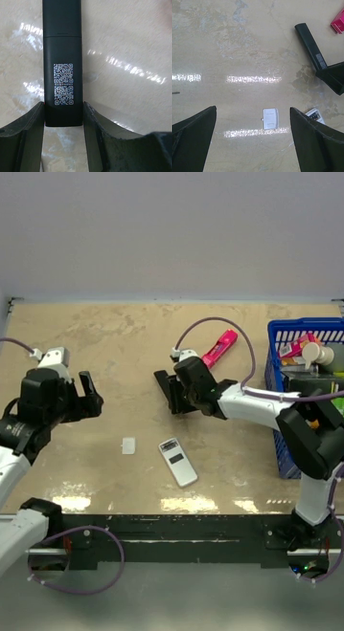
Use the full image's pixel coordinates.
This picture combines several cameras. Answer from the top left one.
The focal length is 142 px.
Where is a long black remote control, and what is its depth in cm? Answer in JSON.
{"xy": [62, 54], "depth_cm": 13.5}
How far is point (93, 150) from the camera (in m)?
0.093
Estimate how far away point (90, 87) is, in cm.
16.9
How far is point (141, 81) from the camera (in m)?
0.158
